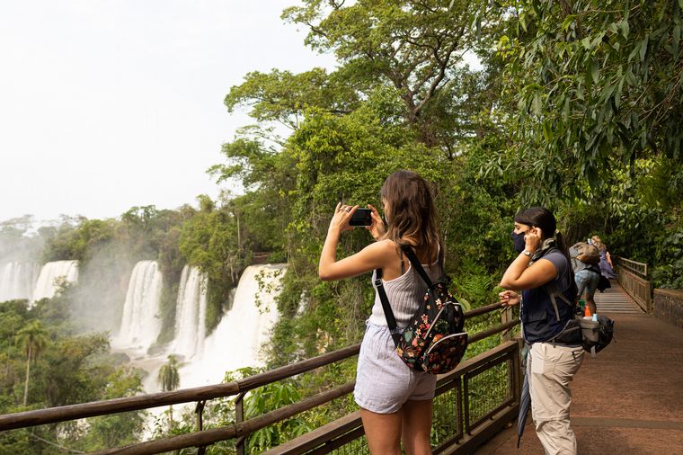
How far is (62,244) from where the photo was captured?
52.1 meters

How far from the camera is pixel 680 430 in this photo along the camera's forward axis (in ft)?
13.5

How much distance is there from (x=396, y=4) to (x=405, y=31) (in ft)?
3.09

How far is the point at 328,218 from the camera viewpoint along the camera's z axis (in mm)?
14172

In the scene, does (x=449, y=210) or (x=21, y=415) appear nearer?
(x=21, y=415)

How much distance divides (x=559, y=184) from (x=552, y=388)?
307cm

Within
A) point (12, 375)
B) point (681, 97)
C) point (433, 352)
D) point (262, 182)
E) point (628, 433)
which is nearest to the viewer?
point (433, 352)

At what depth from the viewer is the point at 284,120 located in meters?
21.2

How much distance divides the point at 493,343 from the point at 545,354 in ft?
15.9

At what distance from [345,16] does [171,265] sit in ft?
82.0

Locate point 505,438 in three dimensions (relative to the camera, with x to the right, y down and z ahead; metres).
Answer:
(1.18, 1.52, 3.89)

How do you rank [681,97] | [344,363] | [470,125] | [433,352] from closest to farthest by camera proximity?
[433,352] < [681,97] < [344,363] < [470,125]

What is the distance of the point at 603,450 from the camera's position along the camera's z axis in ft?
12.0

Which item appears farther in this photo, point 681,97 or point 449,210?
point 449,210

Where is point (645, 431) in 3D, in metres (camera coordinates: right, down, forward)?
(2.31, 1.55, 4.10)

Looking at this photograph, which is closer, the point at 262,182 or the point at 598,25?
the point at 598,25

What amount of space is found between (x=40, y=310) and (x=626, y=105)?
45182mm

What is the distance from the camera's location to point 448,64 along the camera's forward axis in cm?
1895

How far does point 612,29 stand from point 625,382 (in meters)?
4.34

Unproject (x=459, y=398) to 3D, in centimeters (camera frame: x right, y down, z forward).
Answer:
(77, 111, 350)

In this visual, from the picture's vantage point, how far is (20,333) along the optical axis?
103 ft

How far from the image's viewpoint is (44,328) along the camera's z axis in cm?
3416

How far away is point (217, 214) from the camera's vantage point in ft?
97.7
